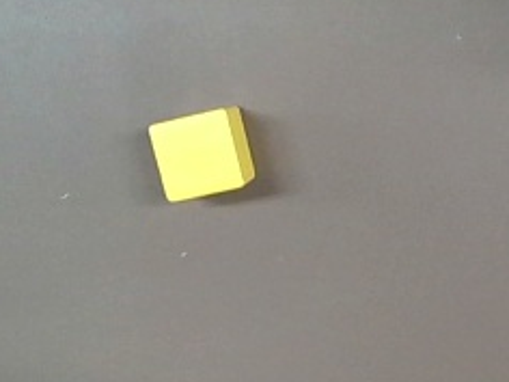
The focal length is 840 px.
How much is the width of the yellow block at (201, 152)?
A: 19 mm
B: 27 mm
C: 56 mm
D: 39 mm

C

